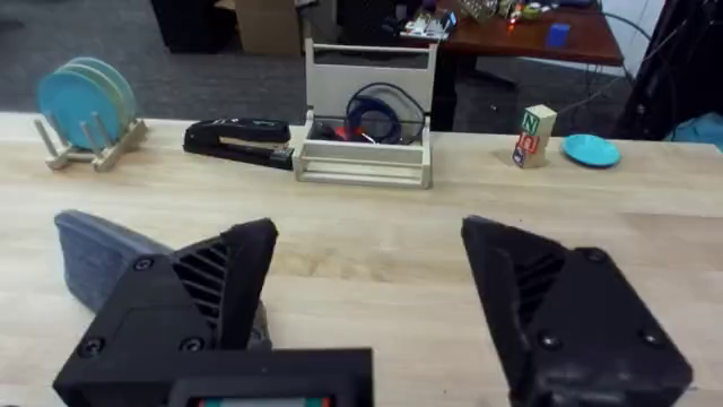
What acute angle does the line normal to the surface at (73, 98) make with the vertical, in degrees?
79 deg
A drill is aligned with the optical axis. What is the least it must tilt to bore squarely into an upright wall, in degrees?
41 deg
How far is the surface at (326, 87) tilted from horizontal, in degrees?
75 deg
